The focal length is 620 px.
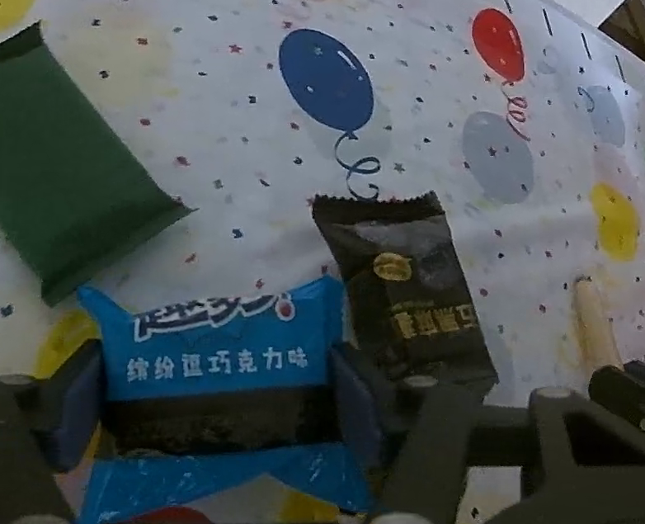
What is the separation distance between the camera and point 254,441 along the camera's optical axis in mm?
136

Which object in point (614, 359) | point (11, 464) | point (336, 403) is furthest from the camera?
point (614, 359)

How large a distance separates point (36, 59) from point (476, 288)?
0.607 ft

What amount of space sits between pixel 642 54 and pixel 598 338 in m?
2.591

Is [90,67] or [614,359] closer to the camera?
[90,67]

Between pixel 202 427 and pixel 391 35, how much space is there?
0.217 metres

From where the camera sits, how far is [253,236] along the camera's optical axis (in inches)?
8.04

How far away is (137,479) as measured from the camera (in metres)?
0.130

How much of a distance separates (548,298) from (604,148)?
13.2 centimetres

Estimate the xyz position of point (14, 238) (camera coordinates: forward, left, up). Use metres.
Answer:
(0.160, 0.087, 0.006)

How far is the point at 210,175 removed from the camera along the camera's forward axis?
0.206 metres

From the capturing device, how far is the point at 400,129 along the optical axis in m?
0.259

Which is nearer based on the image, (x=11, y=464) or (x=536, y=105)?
(x=11, y=464)

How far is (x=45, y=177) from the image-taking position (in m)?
0.167

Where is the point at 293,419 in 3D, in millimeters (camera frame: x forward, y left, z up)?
(138, 6, -36)

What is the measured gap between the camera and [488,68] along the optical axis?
310mm

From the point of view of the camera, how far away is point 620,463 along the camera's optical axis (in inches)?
3.26

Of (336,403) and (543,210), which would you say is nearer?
(336,403)

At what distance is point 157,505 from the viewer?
0.130 meters

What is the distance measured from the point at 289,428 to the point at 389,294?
0.065 meters

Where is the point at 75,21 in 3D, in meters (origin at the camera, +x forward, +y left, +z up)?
(0.205, 0.091, 0.090)

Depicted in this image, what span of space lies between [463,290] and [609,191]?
171mm

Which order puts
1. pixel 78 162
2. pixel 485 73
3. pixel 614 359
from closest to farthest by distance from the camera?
1. pixel 78 162
2. pixel 614 359
3. pixel 485 73
